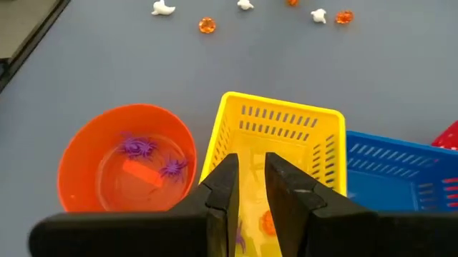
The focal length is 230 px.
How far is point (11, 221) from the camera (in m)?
0.22
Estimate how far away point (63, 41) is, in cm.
32.2
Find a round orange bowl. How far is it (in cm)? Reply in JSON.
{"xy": [110, 181], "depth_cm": 23.3}
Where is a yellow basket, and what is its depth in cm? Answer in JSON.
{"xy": [262, 125], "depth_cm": 24.5}
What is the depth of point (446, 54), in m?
0.32
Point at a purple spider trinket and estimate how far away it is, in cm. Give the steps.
Pixel: (137, 146)
Opposite edges: (121, 144), (151, 151)
Size in pixels = sqrt((151 - 121)^2 + (151 - 144)^2) = 31 px
Actual size: about 3.3 cm
Depth = focal length * actual size / size in pixels = 230 * 3.3 / 31 = 24.5 cm
